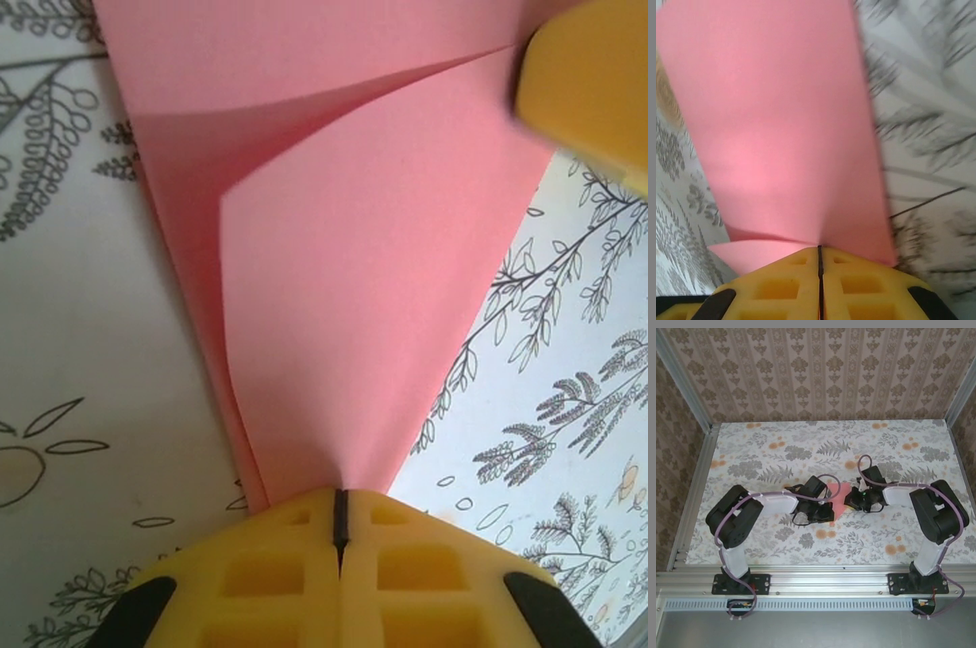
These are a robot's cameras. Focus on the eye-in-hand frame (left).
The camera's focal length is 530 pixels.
The spot at pixel (549, 165) further away than the spot at pixel (235, 404)? (yes/no)
Answer: yes
So is the spot at pixel (214, 387) further from the camera than 40 millimetres, would you say? (yes/no)
Answer: yes
Say the depth of the spot at pixel (613, 602). [mm]
Answer: 210 millimetres
